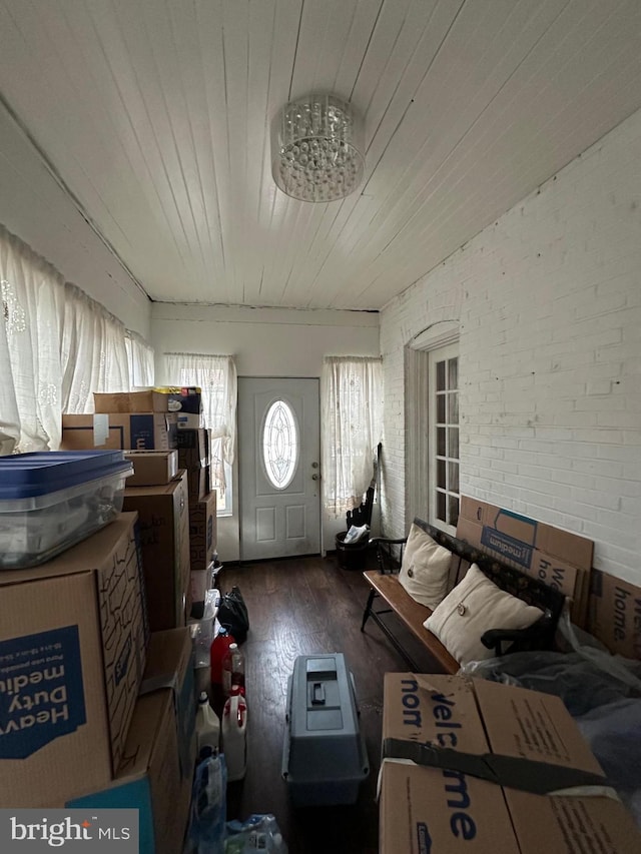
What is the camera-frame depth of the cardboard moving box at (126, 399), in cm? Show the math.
Edges: (94, 402), (168, 400)
Real span across the view ≈ 37.4 cm
Apparent span = √((168 − 94)² + (402 − 400)²) = 74 px
Focal length ≈ 340 px
Depth = focal length × real span / apparent span = 340 × 37.4 / 74 = 171.8 cm
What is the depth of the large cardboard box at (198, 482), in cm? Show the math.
Edges: (197, 467), (199, 502)
Real span across the view ≈ 18.9 cm
Apparent span = √((199 − 197)² + (502 − 467)²) = 35 px
Depth = focal length × real span / apparent span = 340 × 18.9 / 35 = 183.6 cm
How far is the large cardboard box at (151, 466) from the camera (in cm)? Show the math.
Edges: (125, 456), (177, 456)
Real span across the view ≈ 20.5 cm
Apparent span = 177 − 125 = 52 px
Depth = focal length × real span / apparent span = 340 × 20.5 / 52 = 134.0 cm
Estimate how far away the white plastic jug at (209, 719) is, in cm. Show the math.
Edges: (204, 691), (204, 750)
Real span across the view ≈ 24.4 cm
Apparent span = 750 − 691 = 59 px
Depth = focal length × real span / apparent span = 340 × 24.4 / 59 = 140.6 cm
